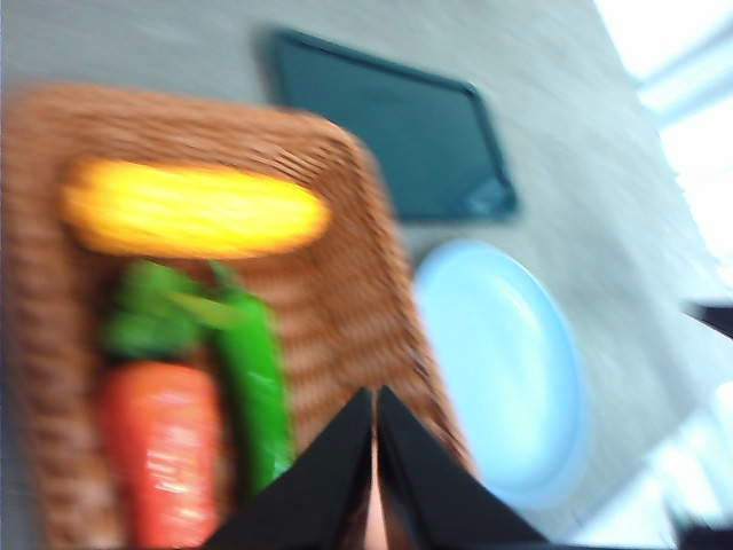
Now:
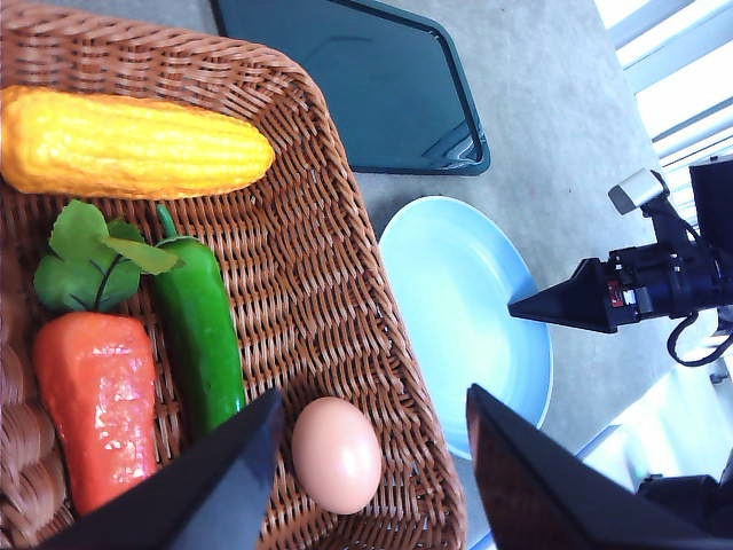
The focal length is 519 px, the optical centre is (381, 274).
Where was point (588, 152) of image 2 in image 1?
[615, 195]
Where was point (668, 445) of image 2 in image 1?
[711, 492]
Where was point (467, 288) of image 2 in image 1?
[500, 332]
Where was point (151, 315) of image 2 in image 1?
[207, 364]
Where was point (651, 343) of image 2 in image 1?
[689, 386]
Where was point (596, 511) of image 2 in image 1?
on the gripper
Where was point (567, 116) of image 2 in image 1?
[593, 160]
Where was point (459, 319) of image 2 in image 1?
[493, 363]
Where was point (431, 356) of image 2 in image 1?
[466, 401]
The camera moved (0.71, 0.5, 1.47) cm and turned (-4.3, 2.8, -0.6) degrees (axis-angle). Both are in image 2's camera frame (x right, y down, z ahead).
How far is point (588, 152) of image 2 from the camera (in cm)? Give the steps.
Match in image 1: (615, 195)
Lens distortion: small
Corrected for the turn = (615, 195) rotated by (4.3, -2.8, 0.6) degrees = (589, 159)
Disparity in y = 159 − 152 = 7 px, too small to triangulate
Depth ≈ 71.9 cm
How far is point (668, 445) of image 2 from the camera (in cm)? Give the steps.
Match in image 1: (711, 492)
Lens distortion: small
Corrected for the turn = (711, 492) rotated by (4.3, -2.8, 0.6) degrees = (666, 445)
Disparity in x = 666 − 668 = -2 px, too small to triangulate
Depth ≈ 60.6 cm
